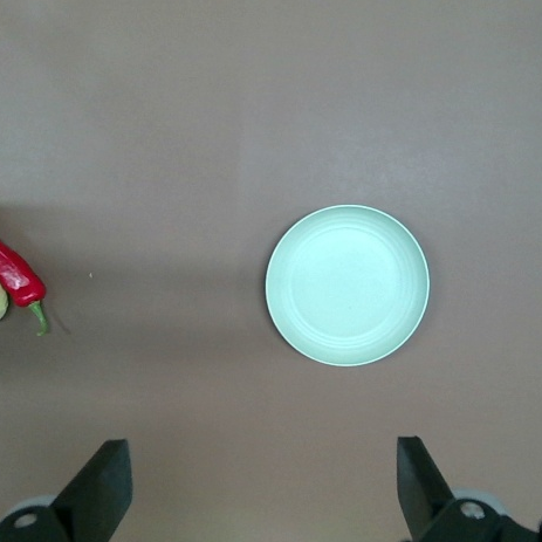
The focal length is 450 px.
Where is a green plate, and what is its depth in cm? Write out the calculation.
Pixel: (347, 279)
Edge pixels: (266, 285), (429, 285)
Size in the image = 429 - 266 = 163 px
Physical size ~ 22.2 cm
Distance = focal length * physical size / size in the image = 450 * 22.2 / 163 = 61.3 cm
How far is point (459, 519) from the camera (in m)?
0.101
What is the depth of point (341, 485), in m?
0.688
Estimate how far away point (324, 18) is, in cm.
58.9
